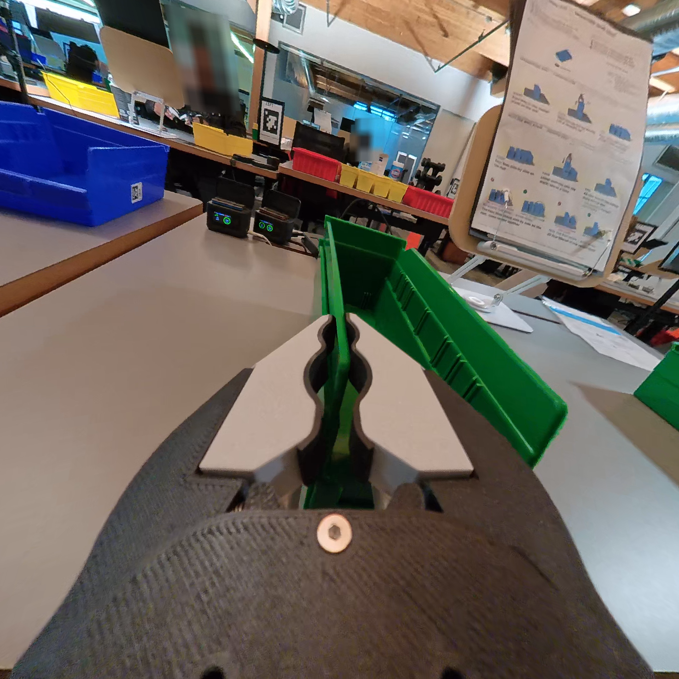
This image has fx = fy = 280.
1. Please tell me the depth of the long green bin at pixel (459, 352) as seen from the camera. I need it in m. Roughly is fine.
It's roughly 0.20 m from the lens.
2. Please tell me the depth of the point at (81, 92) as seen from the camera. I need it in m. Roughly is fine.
It's roughly 1.46 m from the lens.
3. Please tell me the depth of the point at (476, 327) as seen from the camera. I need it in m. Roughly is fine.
It's roughly 0.19 m from the lens.
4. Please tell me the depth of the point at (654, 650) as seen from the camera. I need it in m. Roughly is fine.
It's roughly 0.18 m from the lens.
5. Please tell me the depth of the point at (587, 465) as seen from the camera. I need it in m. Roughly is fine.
It's roughly 0.30 m from the lens.
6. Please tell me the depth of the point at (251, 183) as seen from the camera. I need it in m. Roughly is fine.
It's roughly 1.72 m from the lens.
